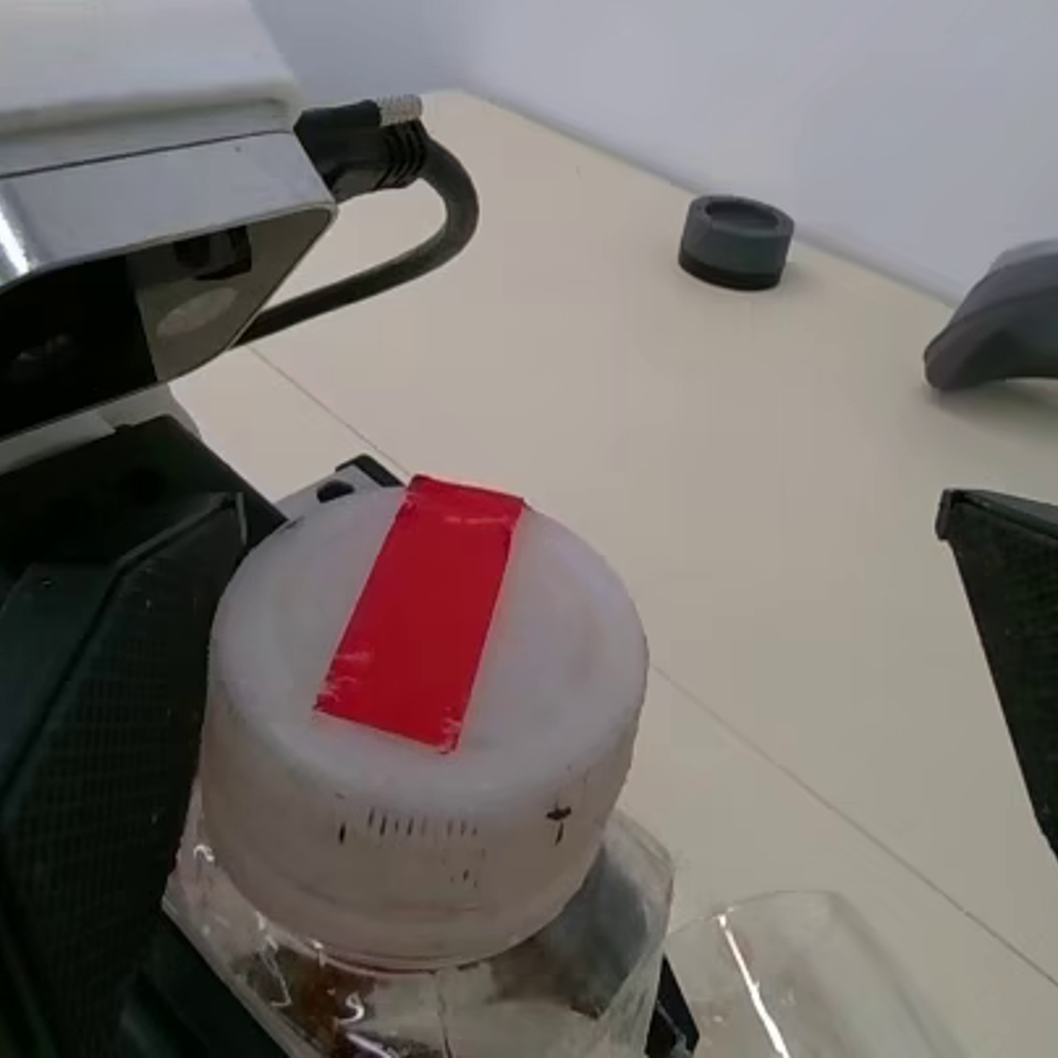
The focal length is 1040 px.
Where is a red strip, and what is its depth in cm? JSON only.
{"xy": [412, 645], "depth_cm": 9.3}
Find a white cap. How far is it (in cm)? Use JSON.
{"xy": [394, 849], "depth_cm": 8.3}
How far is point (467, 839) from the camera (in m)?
0.083
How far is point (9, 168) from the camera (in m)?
0.088
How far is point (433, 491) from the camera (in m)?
0.110
